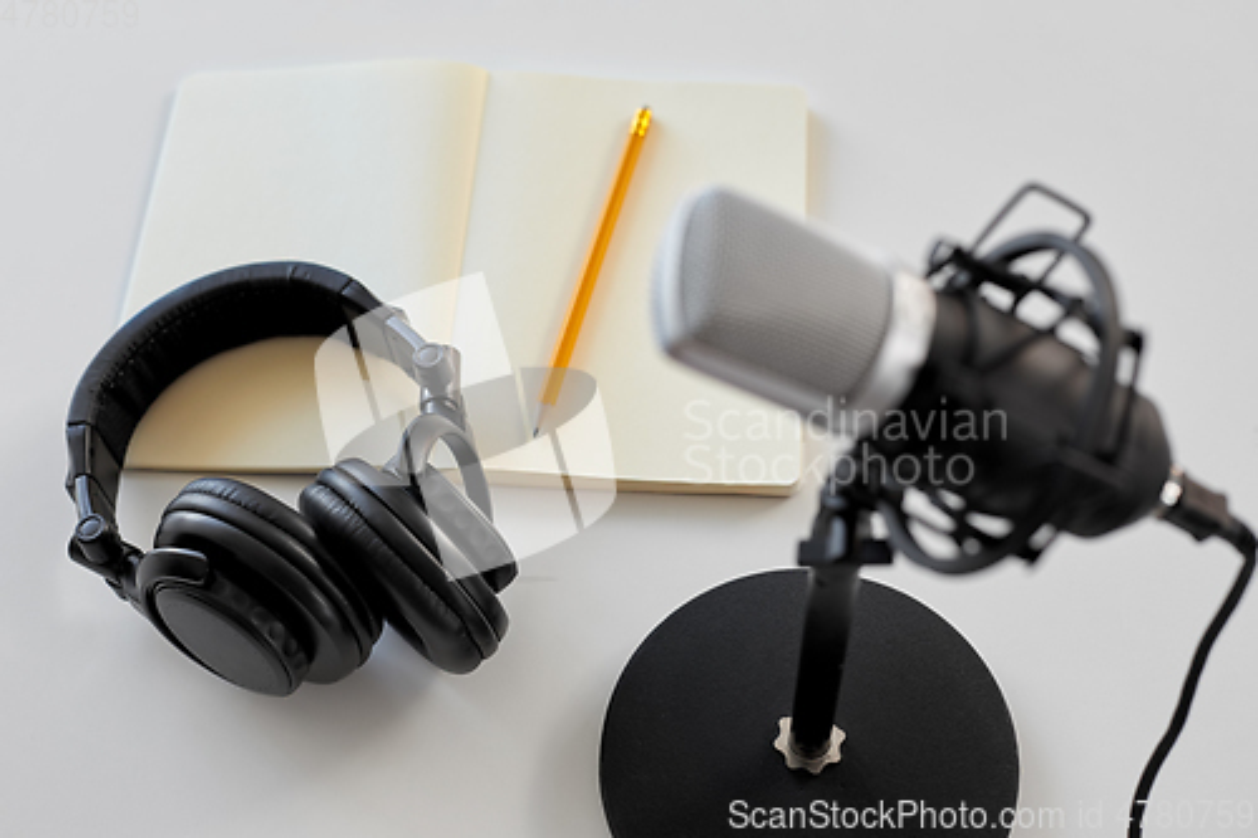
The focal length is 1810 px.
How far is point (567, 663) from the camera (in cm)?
79.3
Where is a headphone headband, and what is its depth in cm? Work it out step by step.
Location: (182, 351)
Edge pixels: (66, 476), (325, 268)
Size in pixels = sqrt((325 - 66)^2 + (476 - 268)^2) = 332 px
Actual size: about 15.2 cm
Distance from the camera = focal length * actual size / size in pixels = 1810 * 15.2 / 332 = 82.9 cm
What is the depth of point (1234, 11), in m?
1.019
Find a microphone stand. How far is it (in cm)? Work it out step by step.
Location: (816, 678)
Edge pixels: (605, 723), (1002, 698)
Size in pixels = sqrt((1002 - 605)^2 + (723 - 698)^2) = 398 px
Actual size: about 16.7 cm
Distance from the camera = focal length * actual size / size in pixels = 1810 * 16.7 / 398 = 75.9 cm
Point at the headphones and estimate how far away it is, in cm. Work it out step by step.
Location: (272, 549)
Edge pixels: (106, 343), (479, 660)
Size in pixels = sqrt((479 - 106)^2 + (660 - 343)^2) = 490 px
Actual size: about 19.8 cm
Distance from the camera = focal length * actual size / size in pixels = 1810 * 19.8 / 490 = 73.1 cm
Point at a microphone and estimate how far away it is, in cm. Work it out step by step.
Location: (909, 366)
Edge pixels: (662, 250), (1161, 481)
Size in pixels = sqrt((1161 - 662)^2 + (481 - 250)^2) = 550 px
Actual size: about 17.8 cm
Distance from the camera = focal length * actual size / size in pixels = 1810 * 17.8 / 550 = 58.6 cm
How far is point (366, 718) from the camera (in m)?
0.779
